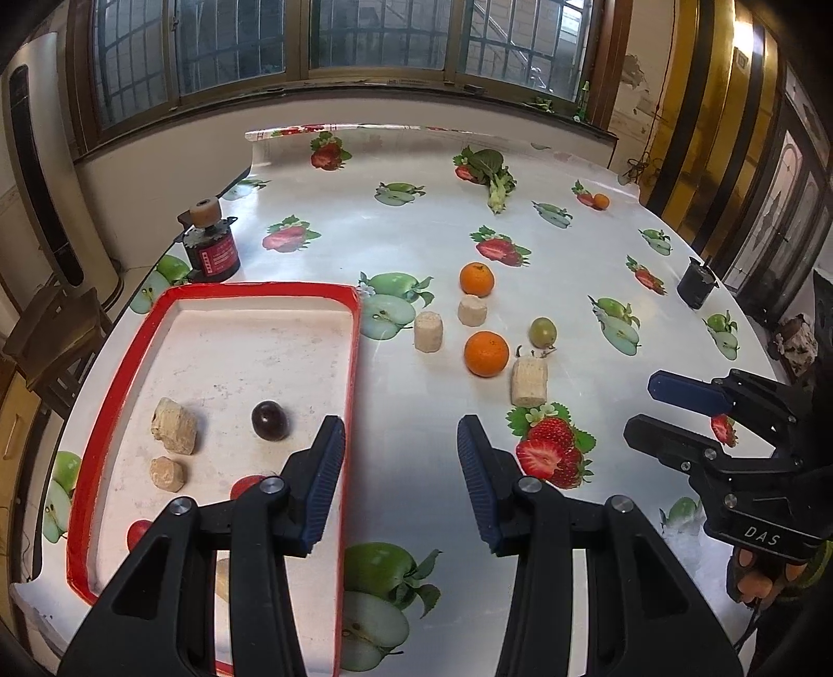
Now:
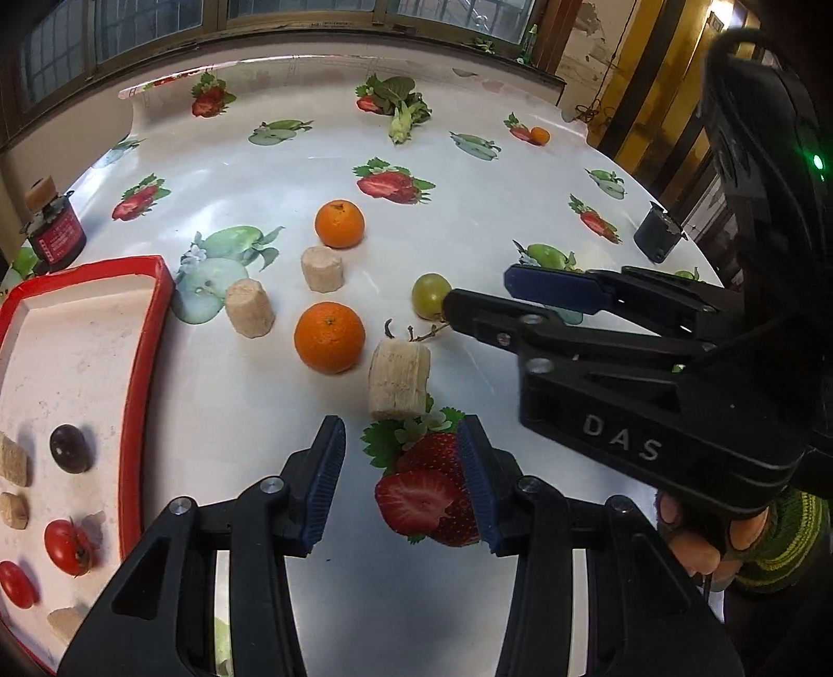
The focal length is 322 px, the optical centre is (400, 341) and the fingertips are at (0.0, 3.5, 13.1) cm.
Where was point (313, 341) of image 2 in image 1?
[482, 354]
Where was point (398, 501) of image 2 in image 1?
[529, 457]
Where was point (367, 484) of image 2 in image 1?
[511, 445]
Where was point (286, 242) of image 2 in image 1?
[437, 289]
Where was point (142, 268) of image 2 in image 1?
[333, 293]
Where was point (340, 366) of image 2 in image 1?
[493, 373]
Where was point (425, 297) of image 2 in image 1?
[540, 332]
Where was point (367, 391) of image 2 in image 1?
[509, 389]
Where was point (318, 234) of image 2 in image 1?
[461, 285]
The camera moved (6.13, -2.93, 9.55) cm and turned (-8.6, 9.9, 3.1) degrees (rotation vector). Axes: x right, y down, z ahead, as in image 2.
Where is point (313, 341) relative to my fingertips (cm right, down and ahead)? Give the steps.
Same point in image 1: (482, 354)
Lens distortion: small
With the camera's turn undone = (482, 354) rotated by (8.6, -9.9, -3.1) degrees = (424, 303)
Parallax in x = 424 - 313 = 111 px
Pixels from centre = 424 - 400 = 24 px
Depth = (focal length * move right - pixels from centre * move ahead) / parallax = (322 * 6.13 - 24 * 9.55) / 111 = (1973.86 - 229.2) / 111 = 1744.66 / 111 = 15.7 cm
Right of the camera = (x - centre x) * depth / focal length = (313 - 400) * 15.7 / 322 = -4.2 cm
Down from the camera = (y - centre y) * depth / focal length = (341 - 341) * 15.7 / 322 = 0.0 cm
From the fingertips = (right, down, depth) - fingertips = (-4.2, 0.0, 15.7) - (0.0, 3.5, 13.1) = (-4.2, -3.5, 2.6) cm
Between the fingers? no
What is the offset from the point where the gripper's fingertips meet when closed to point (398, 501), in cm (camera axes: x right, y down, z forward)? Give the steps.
Same point in image 1: (529, 457)
Lens distortion: significant, but it mostly cancels in the depth
With the camera's turn undone = (529, 457) rotated by (8.6, -9.9, -3.1) degrees = (469, 395)
Parallax in y = 395 - 501 = -106 px
Pixels from centre = 395 - 341 = 54 px
Depth = (focal length * move down - pixels from centre * move ahead) / parallax = (322 * (-2.93) - 54 * 9.55) / (-106) = (-943.46 - 515.7) / (-106) = -1459.16 / (-106) = 13.8 cm
Right of the camera ~ -0.1 cm
Down from the camera ~ 7.5 cm
From the fingertips = (right, down, depth) - fingertips = (-0.1, 7.5, 13.8) - (0.0, 3.5, 13.1) = (-0.1, 4.0, 0.7) cm
Between the fingers? no
